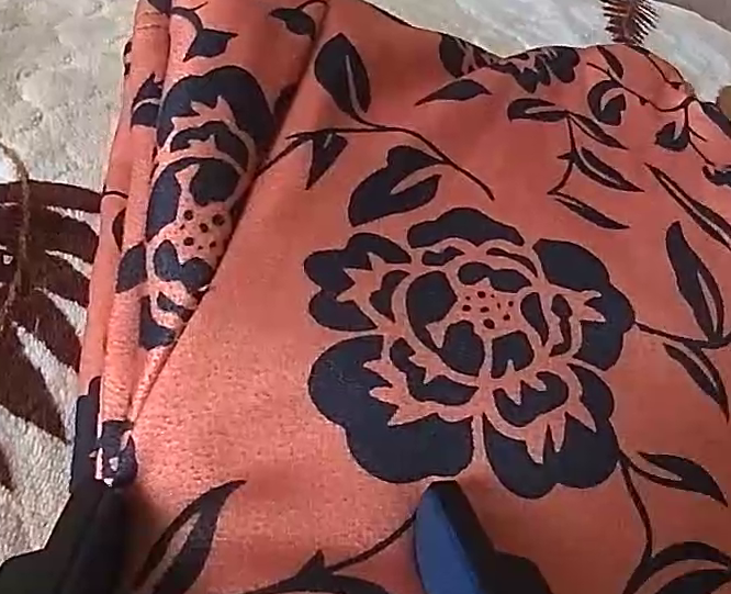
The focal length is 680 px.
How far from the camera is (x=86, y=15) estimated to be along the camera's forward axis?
0.249 meters

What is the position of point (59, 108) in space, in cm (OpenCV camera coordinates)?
(-10.3, -6.6, 20.7)

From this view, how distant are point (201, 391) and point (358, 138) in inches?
3.04

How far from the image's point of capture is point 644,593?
0.113 metres

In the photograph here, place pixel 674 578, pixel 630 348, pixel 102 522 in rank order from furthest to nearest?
pixel 630 348 > pixel 674 578 > pixel 102 522

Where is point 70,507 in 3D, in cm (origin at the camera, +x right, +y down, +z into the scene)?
(-4.5, 3.3, 9.5)

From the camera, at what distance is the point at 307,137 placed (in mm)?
155

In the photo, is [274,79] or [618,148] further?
[618,148]

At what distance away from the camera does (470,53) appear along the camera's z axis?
20.3 cm

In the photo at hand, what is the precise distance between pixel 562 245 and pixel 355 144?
5.6 cm

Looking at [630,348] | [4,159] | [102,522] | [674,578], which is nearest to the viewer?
[102,522]

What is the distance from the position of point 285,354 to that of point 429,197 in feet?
0.190

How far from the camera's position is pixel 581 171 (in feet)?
0.606

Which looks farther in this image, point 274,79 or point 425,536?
point 274,79

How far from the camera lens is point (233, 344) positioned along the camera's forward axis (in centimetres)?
12.2

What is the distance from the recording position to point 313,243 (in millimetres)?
140

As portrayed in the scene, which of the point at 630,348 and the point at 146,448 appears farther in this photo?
the point at 630,348

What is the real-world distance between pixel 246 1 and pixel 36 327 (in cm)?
10.2

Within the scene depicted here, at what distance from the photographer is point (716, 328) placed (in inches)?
6.34

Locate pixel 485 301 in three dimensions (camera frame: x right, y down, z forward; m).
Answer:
(0.026, 0.001, 0.145)

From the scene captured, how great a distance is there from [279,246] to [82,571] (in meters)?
0.076

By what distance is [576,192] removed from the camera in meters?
0.177

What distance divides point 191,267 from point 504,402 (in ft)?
0.220
